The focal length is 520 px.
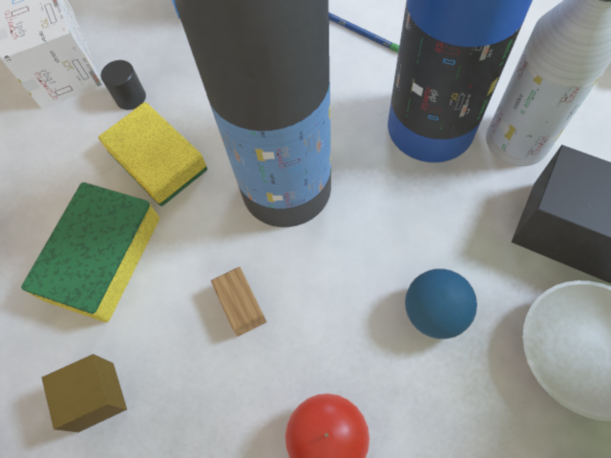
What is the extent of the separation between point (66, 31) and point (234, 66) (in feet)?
0.99

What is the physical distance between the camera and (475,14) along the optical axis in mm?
341

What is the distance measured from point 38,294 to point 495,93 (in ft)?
1.56

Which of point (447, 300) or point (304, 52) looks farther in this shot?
point (447, 300)

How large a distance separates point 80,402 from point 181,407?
7.8 centimetres

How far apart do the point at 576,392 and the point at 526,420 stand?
4.5 cm

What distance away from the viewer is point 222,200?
0.50 m

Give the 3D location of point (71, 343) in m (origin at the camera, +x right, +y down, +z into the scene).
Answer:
(-0.204, 0.100, 0.451)

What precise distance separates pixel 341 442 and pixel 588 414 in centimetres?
18.4

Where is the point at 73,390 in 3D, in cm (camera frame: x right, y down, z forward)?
(-17.7, 12.3, 39.4)

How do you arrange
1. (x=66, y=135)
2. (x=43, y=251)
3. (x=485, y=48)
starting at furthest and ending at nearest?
1. (x=66, y=135)
2. (x=43, y=251)
3. (x=485, y=48)

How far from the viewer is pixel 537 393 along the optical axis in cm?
41.5

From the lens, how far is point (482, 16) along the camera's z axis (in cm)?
34.2

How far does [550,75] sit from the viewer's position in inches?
15.47

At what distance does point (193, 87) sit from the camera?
0.56m

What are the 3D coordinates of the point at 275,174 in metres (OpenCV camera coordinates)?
(-0.023, -0.042, 0.397)

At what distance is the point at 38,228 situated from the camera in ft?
1.64

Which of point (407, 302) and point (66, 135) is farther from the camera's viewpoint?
point (66, 135)

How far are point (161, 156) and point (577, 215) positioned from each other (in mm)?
365

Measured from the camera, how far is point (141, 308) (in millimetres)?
461

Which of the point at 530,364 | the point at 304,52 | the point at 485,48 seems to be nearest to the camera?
the point at 304,52

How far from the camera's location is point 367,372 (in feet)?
1.41
